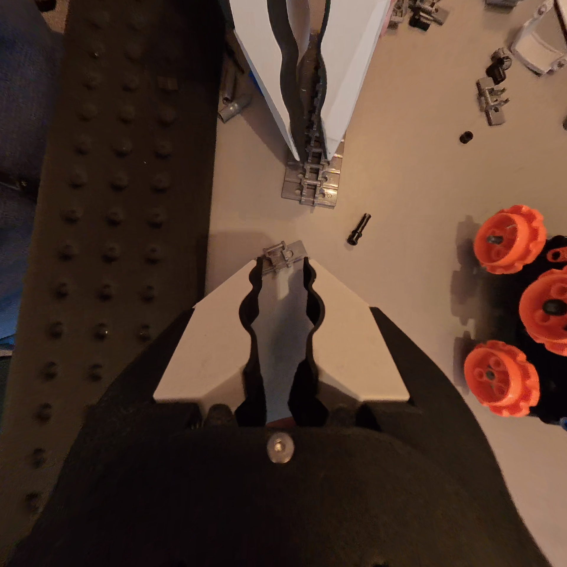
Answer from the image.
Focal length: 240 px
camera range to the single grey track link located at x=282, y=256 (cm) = 16
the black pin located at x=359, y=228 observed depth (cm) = 16
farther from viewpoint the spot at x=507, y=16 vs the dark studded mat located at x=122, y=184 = spot at x=507, y=16
